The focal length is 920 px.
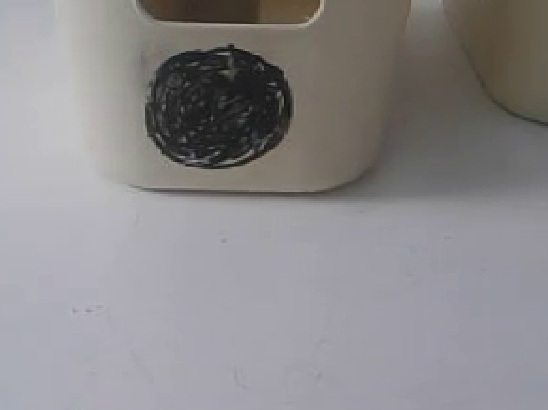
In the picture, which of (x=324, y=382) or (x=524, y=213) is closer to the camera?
(x=324, y=382)

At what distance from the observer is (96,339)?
0.366 meters

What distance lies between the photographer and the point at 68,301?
38.4 centimetres

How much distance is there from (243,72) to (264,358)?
0.125m

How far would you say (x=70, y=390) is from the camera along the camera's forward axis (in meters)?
0.340

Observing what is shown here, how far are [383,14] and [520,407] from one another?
17.2 cm

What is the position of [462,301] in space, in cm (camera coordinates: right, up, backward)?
(8.0, -4.2, -39.6)

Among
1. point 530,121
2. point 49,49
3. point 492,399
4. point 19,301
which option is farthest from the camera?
point 49,49

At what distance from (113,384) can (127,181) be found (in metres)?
0.137

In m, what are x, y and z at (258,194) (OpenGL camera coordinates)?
(-0.008, 0.005, -0.463)

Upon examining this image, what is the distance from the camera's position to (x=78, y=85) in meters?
0.429

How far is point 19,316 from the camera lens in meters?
0.375

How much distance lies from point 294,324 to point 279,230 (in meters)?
0.069

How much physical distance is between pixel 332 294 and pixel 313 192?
0.081 meters

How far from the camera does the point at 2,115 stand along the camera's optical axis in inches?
20.51

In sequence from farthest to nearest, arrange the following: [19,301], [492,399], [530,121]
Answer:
1. [530,121]
2. [19,301]
3. [492,399]

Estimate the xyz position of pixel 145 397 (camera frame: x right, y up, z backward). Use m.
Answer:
(-0.047, -0.072, -0.338)

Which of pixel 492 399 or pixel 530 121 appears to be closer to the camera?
pixel 492 399

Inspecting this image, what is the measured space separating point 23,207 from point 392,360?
19.5 centimetres

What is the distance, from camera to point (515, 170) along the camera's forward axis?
493 mm

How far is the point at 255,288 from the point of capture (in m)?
0.399

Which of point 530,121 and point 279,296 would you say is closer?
point 279,296

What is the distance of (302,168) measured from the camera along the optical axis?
1.465 ft
